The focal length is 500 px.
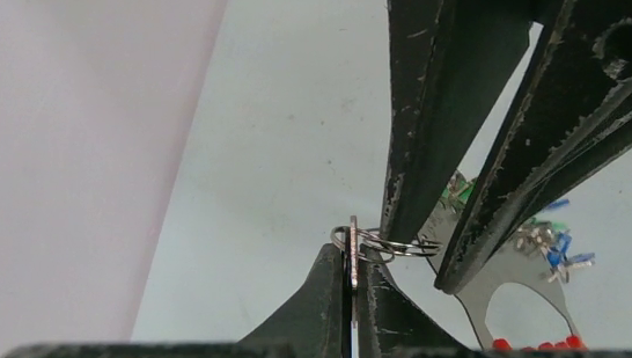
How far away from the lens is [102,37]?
61.9 cm

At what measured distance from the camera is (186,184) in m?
0.699

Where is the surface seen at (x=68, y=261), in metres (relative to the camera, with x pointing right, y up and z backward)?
(-0.311, -0.105, -0.655)

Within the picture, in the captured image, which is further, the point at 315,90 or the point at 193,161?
the point at 193,161

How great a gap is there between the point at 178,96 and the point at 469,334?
1.638ft

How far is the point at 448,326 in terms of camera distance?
1.337 feet

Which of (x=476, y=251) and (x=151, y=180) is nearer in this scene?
(x=476, y=251)

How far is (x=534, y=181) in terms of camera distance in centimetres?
10.0

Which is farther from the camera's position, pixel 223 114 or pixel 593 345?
pixel 223 114

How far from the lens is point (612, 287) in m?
0.330

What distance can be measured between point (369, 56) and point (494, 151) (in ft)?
1.415

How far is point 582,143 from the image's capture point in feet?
0.320

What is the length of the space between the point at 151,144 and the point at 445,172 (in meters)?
0.618

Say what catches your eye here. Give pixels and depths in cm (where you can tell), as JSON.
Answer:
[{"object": "flat silver tag", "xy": [353, 274], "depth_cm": 11.4}, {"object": "small split ring", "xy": [403, 248]}]

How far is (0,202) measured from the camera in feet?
1.932

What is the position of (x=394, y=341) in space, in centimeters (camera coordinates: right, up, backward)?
(1.2, -2.5, -7.6)

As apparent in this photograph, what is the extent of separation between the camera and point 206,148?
2.237 feet

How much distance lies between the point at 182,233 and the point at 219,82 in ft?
0.686
